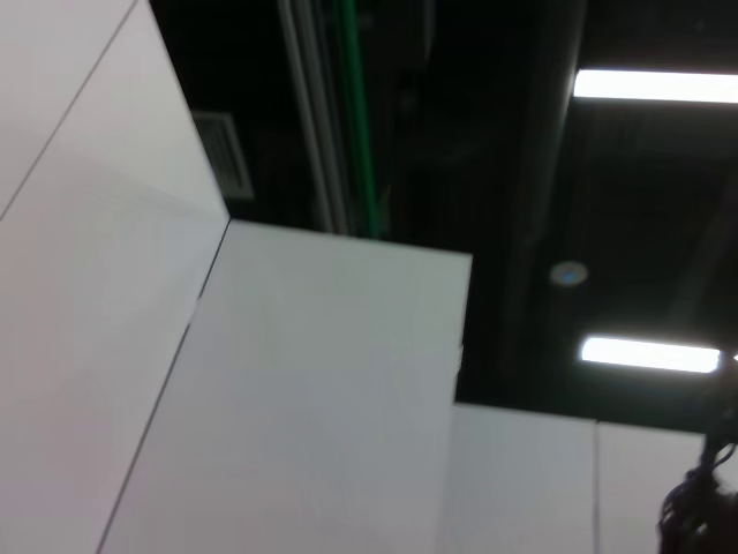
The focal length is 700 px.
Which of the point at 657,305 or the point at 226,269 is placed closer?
the point at 226,269

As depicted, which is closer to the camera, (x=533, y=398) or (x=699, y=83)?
(x=699, y=83)

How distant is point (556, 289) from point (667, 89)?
1189 mm

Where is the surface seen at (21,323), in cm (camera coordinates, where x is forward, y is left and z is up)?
(62.3, 29.8, -3.8)

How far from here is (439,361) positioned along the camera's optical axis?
93.0 cm

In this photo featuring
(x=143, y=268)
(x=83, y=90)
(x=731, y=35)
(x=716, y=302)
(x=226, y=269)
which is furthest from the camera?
(x=716, y=302)

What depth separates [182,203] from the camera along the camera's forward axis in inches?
35.05

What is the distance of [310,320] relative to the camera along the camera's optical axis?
3.121ft

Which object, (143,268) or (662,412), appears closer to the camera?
(143,268)

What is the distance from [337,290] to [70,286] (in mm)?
385

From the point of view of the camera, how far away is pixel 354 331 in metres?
0.947

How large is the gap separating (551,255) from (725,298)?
82.5cm

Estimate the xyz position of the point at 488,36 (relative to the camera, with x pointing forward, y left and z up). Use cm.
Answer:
(239.0, -42.9, 82.6)

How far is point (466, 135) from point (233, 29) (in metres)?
0.949

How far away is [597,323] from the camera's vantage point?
3552 millimetres

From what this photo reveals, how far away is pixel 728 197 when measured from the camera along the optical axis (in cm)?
284.8

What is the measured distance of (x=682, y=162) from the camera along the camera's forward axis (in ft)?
9.027

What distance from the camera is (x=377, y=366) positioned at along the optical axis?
921mm

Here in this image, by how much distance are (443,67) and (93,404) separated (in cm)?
203.8

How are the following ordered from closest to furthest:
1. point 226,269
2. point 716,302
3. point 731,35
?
1. point 226,269
2. point 731,35
3. point 716,302

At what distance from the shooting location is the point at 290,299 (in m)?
0.968

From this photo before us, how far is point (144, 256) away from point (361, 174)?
5.542ft

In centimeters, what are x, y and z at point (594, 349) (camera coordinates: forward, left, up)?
(362.0, -119.4, -35.2)
